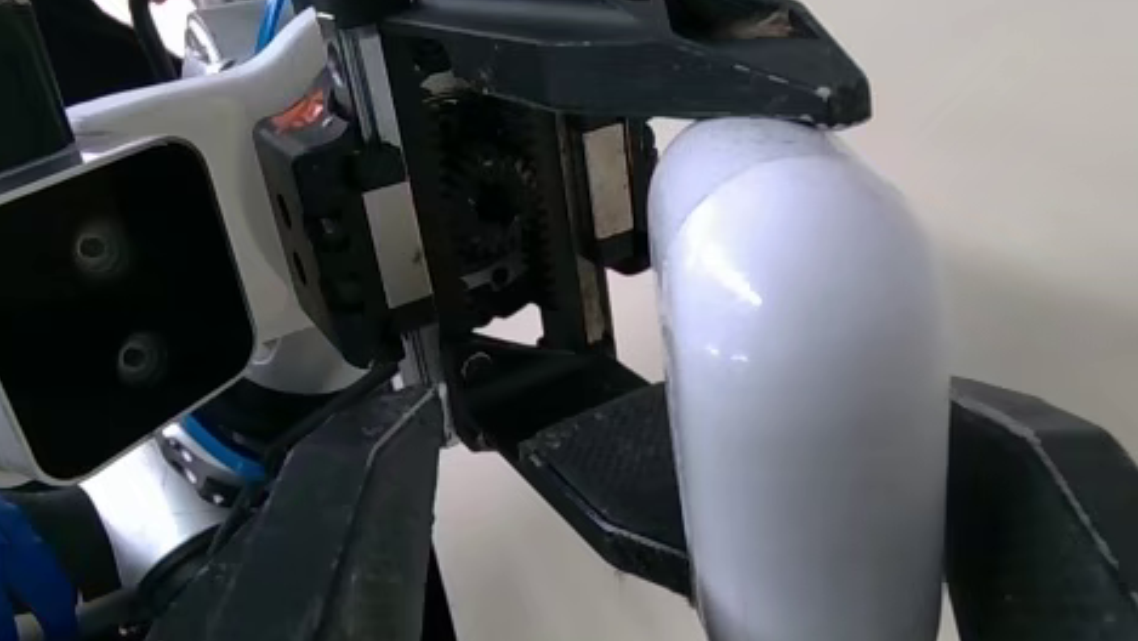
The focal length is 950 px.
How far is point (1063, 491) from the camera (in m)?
0.070
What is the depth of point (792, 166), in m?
0.073
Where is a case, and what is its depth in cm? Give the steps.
Position in the image: (801, 457)
Opposite edges: (673, 436), (948, 408)
Apparent size = √((948 - 673)² + (436 - 408)²) = 276 px
True size ≈ 2.1 cm
Depth = focal length · true size / apparent size = 950 · 2.1 / 276 = 7.2 cm
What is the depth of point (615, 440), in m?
0.139
